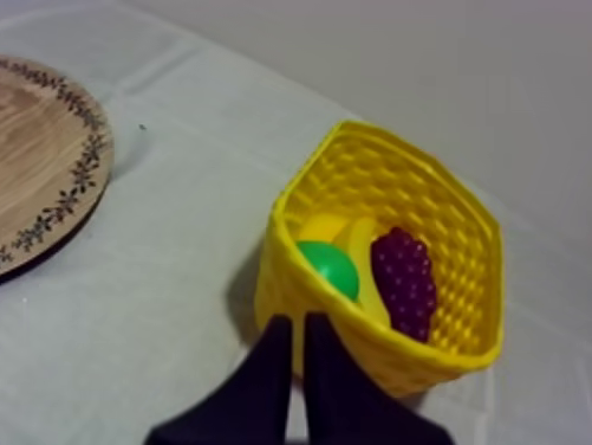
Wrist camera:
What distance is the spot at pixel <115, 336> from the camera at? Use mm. Around 280 mm.
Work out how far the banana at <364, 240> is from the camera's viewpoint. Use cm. Somewhere near 40.1 cm.
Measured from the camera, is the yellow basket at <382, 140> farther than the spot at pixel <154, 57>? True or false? False.
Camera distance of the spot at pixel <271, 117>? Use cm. About 53.8 cm from the camera.
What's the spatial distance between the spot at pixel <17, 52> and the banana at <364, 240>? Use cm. Roughly 43.5 cm in a straight line.
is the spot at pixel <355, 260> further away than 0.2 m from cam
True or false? True.
